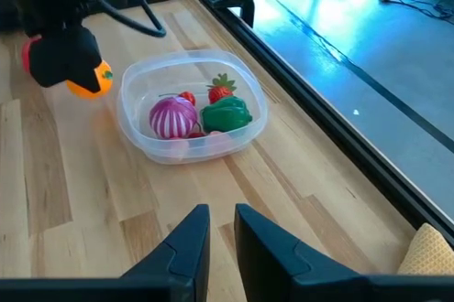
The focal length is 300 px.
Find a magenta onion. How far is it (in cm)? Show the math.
Position in the image: (171, 117)
Edges: (150, 123), (196, 112)
Apparent span = sqrt((196 - 150)**2 + (123 - 112)**2) = 47 px
Physical span ~ 5.6 cm
Distance = focal length * physical span / apparent span = 300 * 5.6 / 47 = 35.7 cm
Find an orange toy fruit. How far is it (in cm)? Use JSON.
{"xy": [105, 80], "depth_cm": 37.8}
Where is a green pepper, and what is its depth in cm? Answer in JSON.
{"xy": [226, 113], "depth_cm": 34.6}
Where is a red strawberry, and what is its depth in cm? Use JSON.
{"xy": [219, 88], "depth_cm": 38.2}
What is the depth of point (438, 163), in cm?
152.3
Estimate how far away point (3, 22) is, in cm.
53.2
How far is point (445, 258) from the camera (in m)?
0.253
